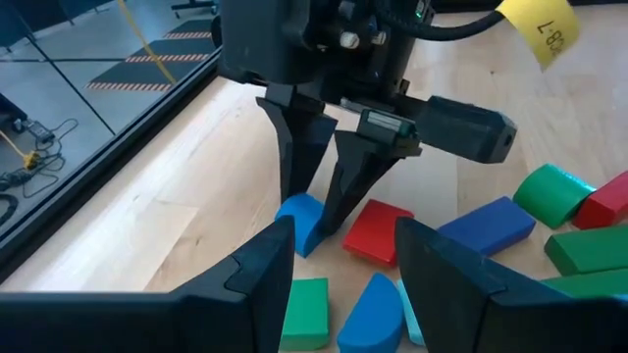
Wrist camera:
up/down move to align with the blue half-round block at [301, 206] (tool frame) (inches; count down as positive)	1.3
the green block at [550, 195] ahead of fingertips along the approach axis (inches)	3.2
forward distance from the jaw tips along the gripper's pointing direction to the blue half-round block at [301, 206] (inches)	3.7
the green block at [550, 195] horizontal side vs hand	right
